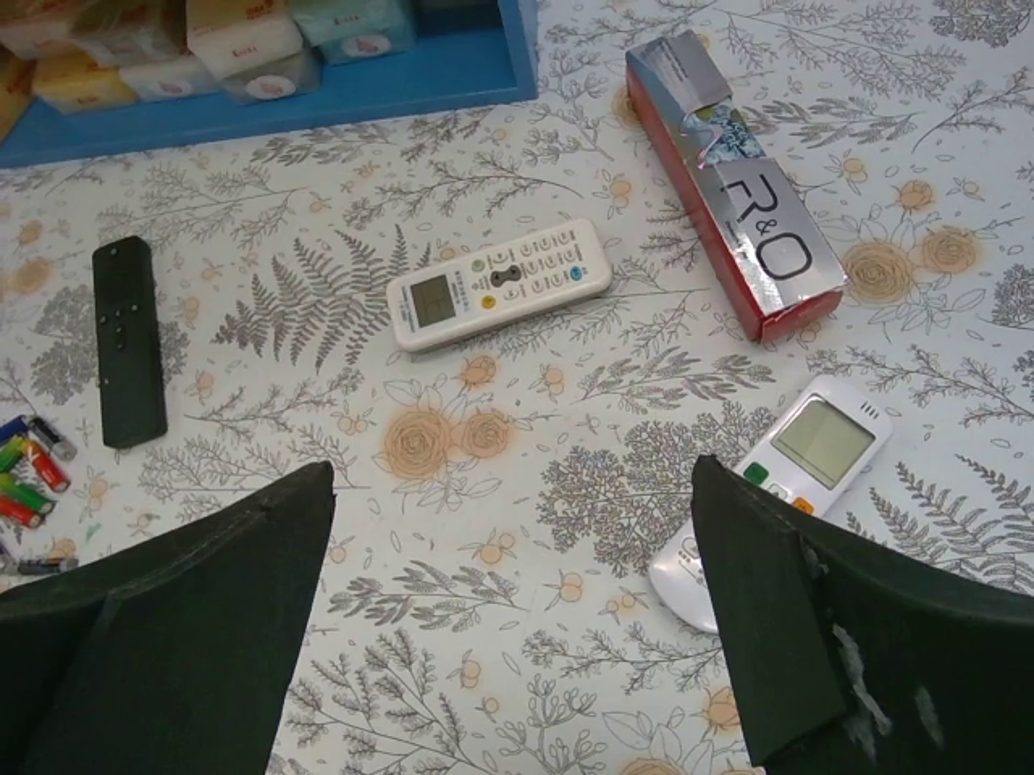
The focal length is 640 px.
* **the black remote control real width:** 41 millimetres.
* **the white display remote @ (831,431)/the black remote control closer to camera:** The white display remote.
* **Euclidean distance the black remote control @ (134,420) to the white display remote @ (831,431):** 407 millimetres.
